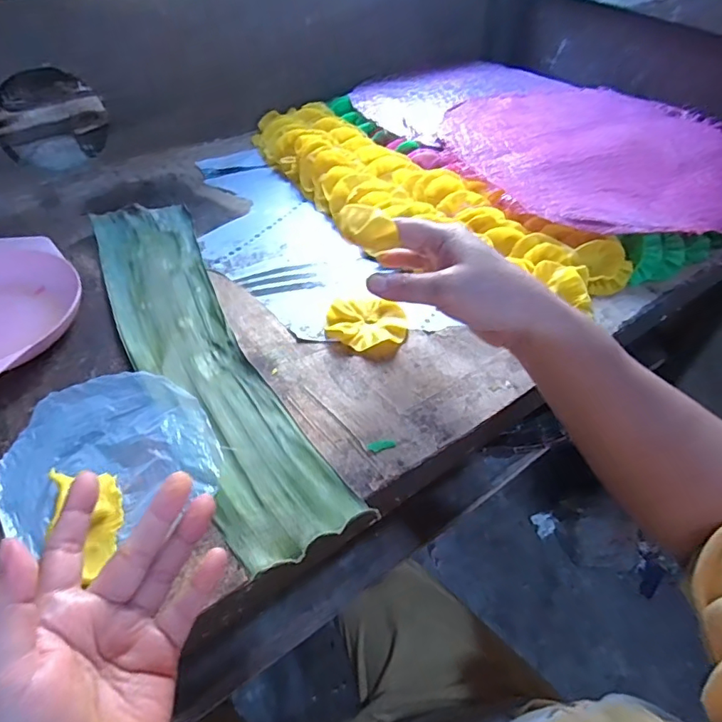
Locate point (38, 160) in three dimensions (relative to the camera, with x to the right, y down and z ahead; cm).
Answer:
(-39.8, -24.7, 61.7)

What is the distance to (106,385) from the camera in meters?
0.376

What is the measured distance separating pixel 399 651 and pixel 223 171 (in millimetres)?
587

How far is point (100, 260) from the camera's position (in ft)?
1.617

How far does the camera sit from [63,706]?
0.639ft

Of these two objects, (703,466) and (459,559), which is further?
(459,559)

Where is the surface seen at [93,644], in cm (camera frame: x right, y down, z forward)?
(-12.2, 12.9, 22.8)

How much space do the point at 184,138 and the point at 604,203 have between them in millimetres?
522

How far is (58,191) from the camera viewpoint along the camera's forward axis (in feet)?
1.911

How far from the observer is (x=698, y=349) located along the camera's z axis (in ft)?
2.656

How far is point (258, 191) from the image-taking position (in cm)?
58.8

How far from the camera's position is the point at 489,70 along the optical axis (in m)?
0.775

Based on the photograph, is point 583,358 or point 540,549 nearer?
point 583,358

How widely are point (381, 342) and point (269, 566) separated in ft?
0.653

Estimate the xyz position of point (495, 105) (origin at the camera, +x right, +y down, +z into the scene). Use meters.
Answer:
(0.183, -0.348, 0.681)

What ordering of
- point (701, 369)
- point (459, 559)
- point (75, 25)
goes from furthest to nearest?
point (459, 559), point (701, 369), point (75, 25)

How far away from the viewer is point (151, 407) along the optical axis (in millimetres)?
371

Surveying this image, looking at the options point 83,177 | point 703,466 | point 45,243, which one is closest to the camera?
point 703,466

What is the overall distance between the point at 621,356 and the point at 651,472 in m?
0.074

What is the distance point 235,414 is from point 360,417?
9.3 cm

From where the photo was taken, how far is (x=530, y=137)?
61.9 cm

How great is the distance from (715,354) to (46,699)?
36.78 inches

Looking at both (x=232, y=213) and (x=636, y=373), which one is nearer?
(x=636, y=373)
